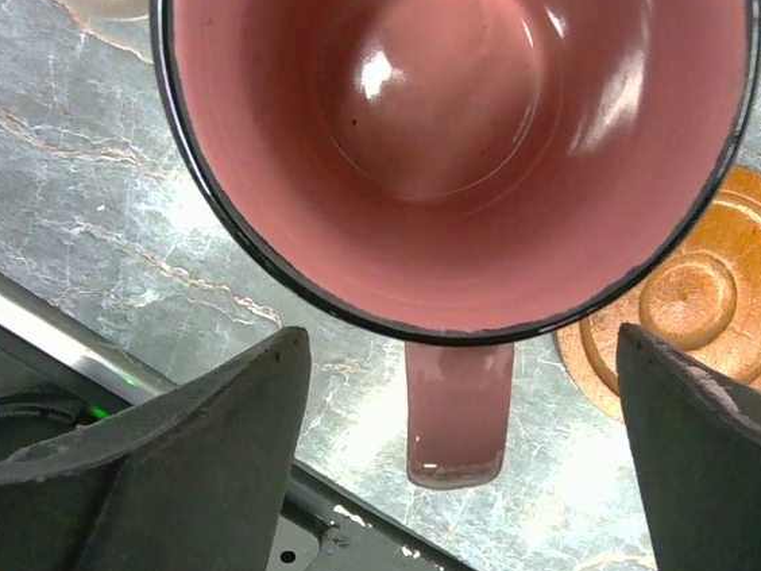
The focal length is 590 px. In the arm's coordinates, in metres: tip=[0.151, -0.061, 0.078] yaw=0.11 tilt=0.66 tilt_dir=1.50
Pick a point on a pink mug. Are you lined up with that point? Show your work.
Pink mug: pixel (455, 104)
Going straight down, the gripper lands at: (458, 340)
Offset right in the image ~ 0.006 m
Offset up in the image ~ 0.060 m
Image right, in the arm's axes = (cos(yaw), sin(yaw)) = (cos(0.11), sin(0.11)) = (0.994, 0.110)
Image up, in the arm's axes = (-sin(yaw), cos(yaw)) = (-0.110, 0.994)
Move = offset right * image right + offset up * image up = 0.006 * (0.994, 0.110) + 0.060 * (-0.110, 0.994) = (-0.001, 0.060) m
New position = tip + move = (0.151, -0.061) + (-0.001, 0.060) = (0.150, -0.001) m
Distance to move = sqrt((-0.001)**2 + 0.060**2) = 0.060 m
Lined up (within 0.02 m)? 0.060 >= 0.02, so no
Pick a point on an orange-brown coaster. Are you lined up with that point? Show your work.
Orange-brown coaster: pixel (729, 300)
Going straight down, the gripper lands at: (458, 340)
Offset right in the image ~ 0.116 m
Offset up in the image ~ -0.015 m, after correcting for the viewing angle (in raw pixels, the point is above the landing spot)
Image right, in the arm's axes = (cos(yaw), sin(yaw)) = (cos(0.11), sin(0.11)) = (0.994, 0.110)
Image up, in the arm's axes = (-sin(yaw), cos(yaw)) = (-0.110, 0.994)
Move = offset right * image right + offset up * image up = 0.116 * (0.994, 0.110) + (-0.015) * (-0.110, 0.994) = (0.117, -0.002) m
New position = tip + move = (0.151, -0.061) + (0.117, -0.002) = (0.268, -0.063) m
Distance to move = sqrt(0.117**2 + (-0.002)**2) = 0.117 m
Lined up (within 0.02 m)? 0.117 >= 0.02, so no
